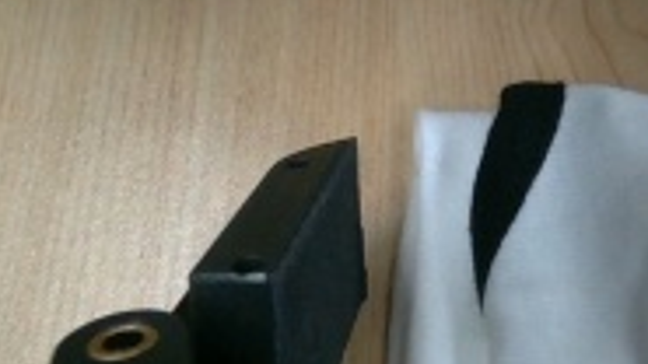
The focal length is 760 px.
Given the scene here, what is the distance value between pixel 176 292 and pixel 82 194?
2.3 cm

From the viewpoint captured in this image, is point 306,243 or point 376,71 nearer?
point 306,243

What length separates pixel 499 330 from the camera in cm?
10.3

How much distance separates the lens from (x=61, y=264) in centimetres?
12.3

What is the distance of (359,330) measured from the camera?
113 millimetres

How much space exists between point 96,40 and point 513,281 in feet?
0.269

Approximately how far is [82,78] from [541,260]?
8.1cm

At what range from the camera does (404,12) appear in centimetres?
13.5

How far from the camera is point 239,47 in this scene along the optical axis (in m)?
0.135

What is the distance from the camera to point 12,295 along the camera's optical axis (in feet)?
0.400

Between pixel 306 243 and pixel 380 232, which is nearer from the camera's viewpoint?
pixel 306 243

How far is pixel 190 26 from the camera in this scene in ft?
0.453

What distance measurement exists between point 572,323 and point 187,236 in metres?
0.059

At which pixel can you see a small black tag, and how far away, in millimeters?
(513, 176), 108 millimeters

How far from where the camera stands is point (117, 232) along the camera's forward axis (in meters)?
0.124

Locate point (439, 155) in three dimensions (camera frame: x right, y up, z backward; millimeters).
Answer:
(18, 4, -119)

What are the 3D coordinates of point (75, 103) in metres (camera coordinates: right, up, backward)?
(-0.039, 0.013, -0.134)

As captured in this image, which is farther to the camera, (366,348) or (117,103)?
(117,103)
